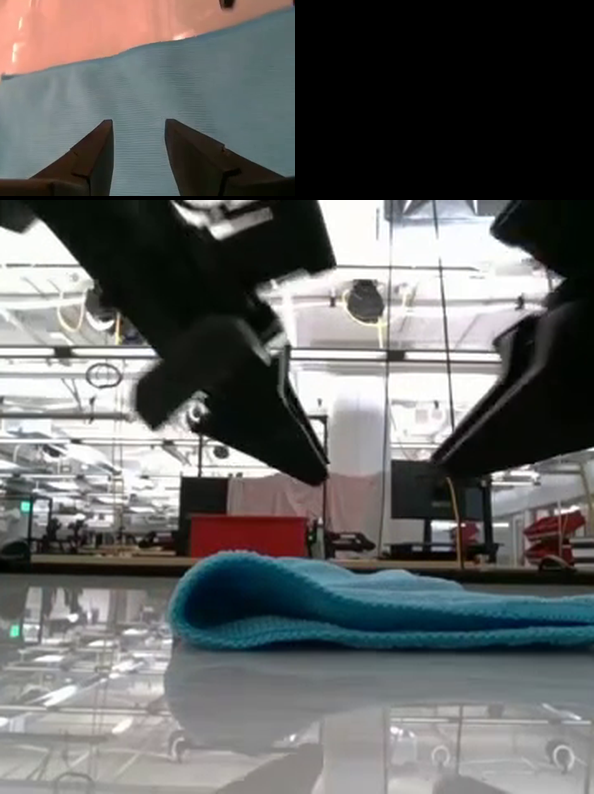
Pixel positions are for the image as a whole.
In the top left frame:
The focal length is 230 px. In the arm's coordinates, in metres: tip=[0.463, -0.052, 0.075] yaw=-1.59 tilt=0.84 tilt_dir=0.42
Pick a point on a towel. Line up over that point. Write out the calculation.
Towel: pixel (172, 91)
Going straight down, the gripper lands at: (174, 152)
Error right in the image ≈ 0.003 m
Error up in the image ≈ 0.049 m
Image right, in the arm's axes = (cos(yaw), sin(yaw)) = (cos(-1.59), sin(-1.59)) = (-0.019, -1.000)
Image up, in the arm's axes = (-sin(yaw), cos(yaw)) = (1.000, -0.019)
Move = error right · image right + error up · image up = 0.003 · (-0.019, -1.000) + 0.049 · (1.000, -0.019) = (0.049, -0.004) m
Target = tip + move = (0.463, -0.052) + (0.049, -0.004) = (0.512, -0.056) m
Length of the move = √(0.049² + (-0.004)²) = 0.049 m
Lined up before moving (within 0.02 m)? 0.049 ≥ 0.02, so no
